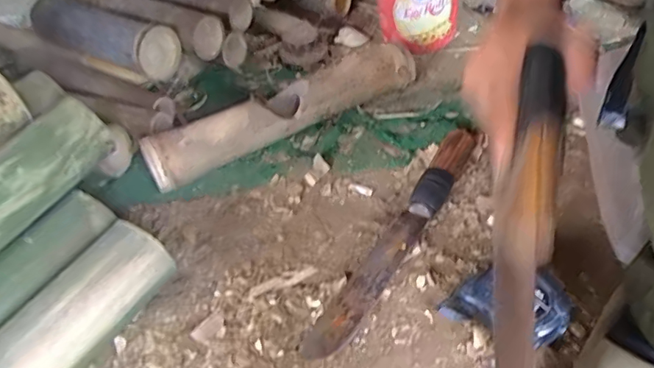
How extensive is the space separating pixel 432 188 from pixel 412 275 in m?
0.113

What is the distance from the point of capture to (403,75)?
750mm

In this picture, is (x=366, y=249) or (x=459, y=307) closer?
(x=459, y=307)

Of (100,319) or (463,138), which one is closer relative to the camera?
(100,319)

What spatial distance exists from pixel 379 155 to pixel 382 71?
14.1 cm

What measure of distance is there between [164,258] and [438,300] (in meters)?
0.281

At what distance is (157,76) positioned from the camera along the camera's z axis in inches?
31.33

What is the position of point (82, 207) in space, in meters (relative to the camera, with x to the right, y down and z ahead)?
(-0.256, 0.025, 0.540)

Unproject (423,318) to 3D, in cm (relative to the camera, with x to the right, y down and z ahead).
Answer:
(9.6, 13.3, 49.1)

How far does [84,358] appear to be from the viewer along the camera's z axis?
45.7cm

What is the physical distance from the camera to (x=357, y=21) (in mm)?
970

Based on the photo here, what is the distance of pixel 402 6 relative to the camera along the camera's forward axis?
0.810 metres

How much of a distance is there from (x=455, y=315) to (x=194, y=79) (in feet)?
1.912

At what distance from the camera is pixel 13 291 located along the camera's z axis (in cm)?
48.5

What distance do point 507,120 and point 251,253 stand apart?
352 millimetres

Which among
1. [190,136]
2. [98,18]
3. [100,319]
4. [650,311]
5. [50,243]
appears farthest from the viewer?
[98,18]

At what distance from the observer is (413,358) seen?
0.463 meters

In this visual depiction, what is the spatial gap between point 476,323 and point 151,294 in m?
0.323

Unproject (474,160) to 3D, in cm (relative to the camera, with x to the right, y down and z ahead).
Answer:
(18.9, -2.9, 64.2)

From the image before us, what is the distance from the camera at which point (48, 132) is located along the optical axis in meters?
0.524

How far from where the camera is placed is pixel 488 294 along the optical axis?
450mm

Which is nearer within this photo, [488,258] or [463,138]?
[488,258]

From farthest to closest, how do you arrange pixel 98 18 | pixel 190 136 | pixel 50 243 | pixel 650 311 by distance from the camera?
pixel 98 18, pixel 190 136, pixel 50 243, pixel 650 311
